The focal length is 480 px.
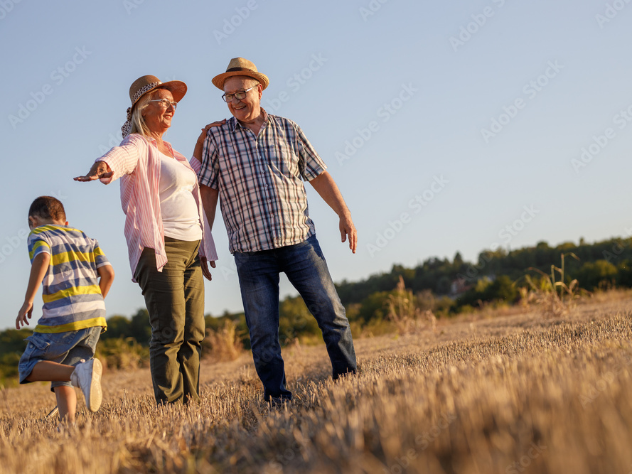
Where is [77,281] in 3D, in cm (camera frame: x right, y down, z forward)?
(-172, 32, 351)

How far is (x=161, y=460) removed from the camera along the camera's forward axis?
74.5 inches

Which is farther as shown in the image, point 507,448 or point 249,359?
point 249,359

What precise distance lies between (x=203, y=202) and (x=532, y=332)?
347 centimetres

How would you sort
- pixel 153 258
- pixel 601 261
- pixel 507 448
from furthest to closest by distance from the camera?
pixel 601 261 → pixel 153 258 → pixel 507 448

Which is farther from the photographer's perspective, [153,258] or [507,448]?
[153,258]

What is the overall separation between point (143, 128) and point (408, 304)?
10.2 m

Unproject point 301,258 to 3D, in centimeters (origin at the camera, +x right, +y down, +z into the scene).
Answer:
(-11, 16, 365)

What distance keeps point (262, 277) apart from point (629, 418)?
2.67 metres

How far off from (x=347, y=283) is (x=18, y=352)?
18.7m

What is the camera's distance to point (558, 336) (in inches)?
160

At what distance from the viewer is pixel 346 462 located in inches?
57.4

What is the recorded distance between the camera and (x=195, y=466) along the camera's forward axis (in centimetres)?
183

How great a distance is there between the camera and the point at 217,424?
2.55m

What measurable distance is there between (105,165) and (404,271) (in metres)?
29.1

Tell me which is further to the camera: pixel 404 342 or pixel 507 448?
pixel 404 342

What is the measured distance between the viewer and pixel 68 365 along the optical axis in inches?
130

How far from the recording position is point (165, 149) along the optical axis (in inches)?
149

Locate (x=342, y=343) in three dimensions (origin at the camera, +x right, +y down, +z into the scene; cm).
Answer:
(20, 80, 363)

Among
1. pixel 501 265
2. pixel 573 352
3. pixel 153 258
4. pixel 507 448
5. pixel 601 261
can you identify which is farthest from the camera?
pixel 501 265

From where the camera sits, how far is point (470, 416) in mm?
1487

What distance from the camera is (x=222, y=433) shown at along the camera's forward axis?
7.49ft

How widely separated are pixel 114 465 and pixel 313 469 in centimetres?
86
